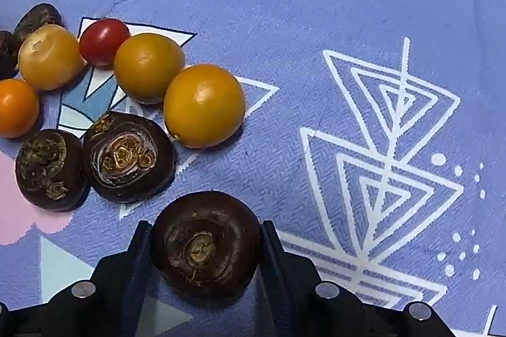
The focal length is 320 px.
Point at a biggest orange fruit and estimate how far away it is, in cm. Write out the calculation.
Pixel: (206, 98)
Opposite edges: (204, 64), (204, 147)
Apparent span = 147 - 64 = 83 px
Actual span ~ 3.6 cm
Depth = focal length * actual span / apparent span = 320 * 3.6 / 83 = 13.9 cm
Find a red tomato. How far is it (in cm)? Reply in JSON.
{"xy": [102, 39], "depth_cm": 16.6}
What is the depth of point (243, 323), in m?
0.121
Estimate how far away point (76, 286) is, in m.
0.076
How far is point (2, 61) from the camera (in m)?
0.183
